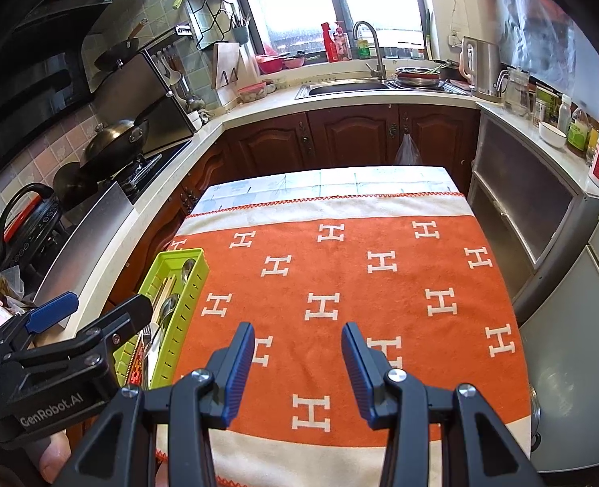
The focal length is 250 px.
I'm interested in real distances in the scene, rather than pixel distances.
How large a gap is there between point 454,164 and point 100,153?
1.366 meters

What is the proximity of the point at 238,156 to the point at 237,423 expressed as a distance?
1.012 metres

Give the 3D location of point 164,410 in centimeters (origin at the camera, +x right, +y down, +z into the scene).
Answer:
(-4.7, 5.6, 6.0)

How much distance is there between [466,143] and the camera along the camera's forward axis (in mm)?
830

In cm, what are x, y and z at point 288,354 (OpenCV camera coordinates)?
(-1.4, 14.4, 29.6)

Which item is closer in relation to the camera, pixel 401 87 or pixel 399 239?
pixel 399 239

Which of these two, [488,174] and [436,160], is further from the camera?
[436,160]

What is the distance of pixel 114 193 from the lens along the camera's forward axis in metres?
0.457

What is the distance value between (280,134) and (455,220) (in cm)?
76.8

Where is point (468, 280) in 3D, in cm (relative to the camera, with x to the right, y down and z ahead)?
(25.9, 5.1, 30.8)

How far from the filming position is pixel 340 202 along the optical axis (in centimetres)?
49.4

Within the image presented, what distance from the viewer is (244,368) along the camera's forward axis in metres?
0.096

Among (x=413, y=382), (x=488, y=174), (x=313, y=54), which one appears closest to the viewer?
(x=413, y=382)

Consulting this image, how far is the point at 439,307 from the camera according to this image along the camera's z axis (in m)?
0.294

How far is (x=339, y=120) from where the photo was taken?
87.6cm

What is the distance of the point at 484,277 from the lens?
11.93 inches

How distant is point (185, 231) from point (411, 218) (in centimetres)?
49.7

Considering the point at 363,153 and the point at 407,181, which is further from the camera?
the point at 363,153

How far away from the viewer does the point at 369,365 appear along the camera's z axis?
0.083 meters

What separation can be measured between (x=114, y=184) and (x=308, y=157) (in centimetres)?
75.8

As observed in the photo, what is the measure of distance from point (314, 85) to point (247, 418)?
1.434 meters

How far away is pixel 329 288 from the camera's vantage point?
0.356 m

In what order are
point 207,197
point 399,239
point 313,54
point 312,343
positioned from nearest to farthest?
point 312,343 < point 399,239 < point 207,197 < point 313,54
